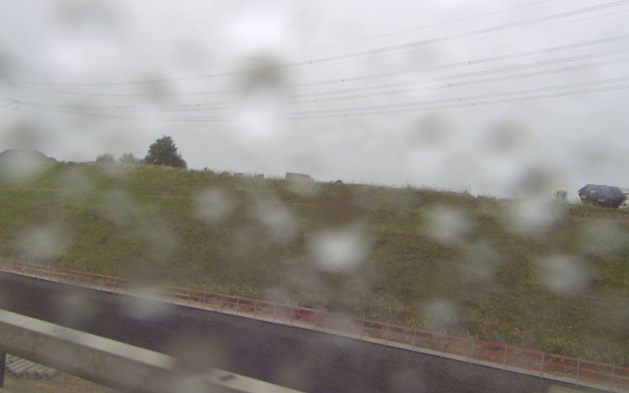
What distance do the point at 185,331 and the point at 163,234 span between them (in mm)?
18758

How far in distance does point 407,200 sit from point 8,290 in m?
43.5

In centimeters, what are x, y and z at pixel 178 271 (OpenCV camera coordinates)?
(-1294, 687, 5648)

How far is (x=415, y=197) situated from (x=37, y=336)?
40.5 meters

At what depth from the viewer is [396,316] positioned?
43496 mm

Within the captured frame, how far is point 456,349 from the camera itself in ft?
133

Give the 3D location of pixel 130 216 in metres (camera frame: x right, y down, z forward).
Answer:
(-22.14, 2.33, 71.72)

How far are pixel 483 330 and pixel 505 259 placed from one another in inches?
329

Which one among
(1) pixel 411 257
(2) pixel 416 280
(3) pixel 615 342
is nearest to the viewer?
(3) pixel 615 342

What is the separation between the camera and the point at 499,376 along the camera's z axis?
35.8 meters

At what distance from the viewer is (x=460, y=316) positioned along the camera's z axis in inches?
1651

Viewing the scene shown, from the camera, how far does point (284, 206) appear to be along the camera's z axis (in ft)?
210

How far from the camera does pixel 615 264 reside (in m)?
43.7

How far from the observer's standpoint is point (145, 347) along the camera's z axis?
50.2 m

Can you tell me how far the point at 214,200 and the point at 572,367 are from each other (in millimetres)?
45408

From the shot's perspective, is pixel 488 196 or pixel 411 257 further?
pixel 488 196

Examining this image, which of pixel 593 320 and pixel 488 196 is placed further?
pixel 488 196

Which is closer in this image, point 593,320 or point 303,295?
point 593,320

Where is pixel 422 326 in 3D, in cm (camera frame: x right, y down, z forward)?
(742, 866, 4171)

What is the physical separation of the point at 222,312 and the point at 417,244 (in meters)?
17.1

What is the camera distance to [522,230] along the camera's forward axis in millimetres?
49886

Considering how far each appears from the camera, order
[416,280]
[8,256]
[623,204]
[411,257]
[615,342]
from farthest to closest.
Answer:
[8,256] > [623,204] > [411,257] > [416,280] > [615,342]

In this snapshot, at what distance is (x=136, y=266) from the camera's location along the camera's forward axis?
196ft
